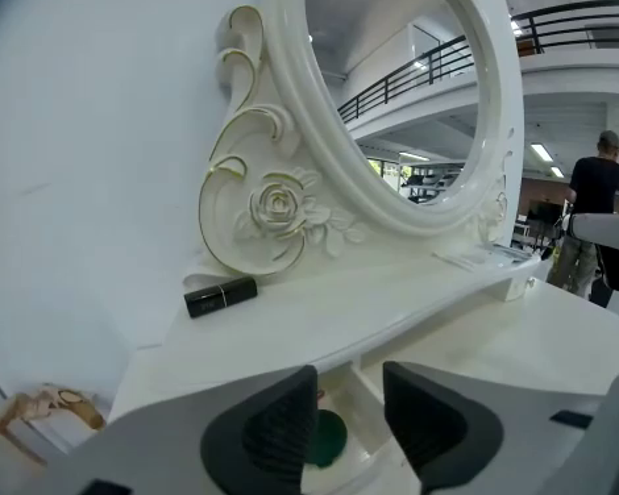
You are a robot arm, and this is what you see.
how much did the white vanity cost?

i can't tell its price from the photo.

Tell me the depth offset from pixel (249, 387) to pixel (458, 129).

109.3 inches

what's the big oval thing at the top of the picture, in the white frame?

a mirror

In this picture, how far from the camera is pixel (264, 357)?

5.4 inches

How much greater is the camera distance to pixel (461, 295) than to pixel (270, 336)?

1.8 inches

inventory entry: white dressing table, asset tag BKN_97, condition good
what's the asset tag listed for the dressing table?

BKN_97

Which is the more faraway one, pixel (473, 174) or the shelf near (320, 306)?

pixel (473, 174)

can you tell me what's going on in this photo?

a gripper is reaching toward an open drawer of an ornate white vanity, with a person standing in the background on the right.

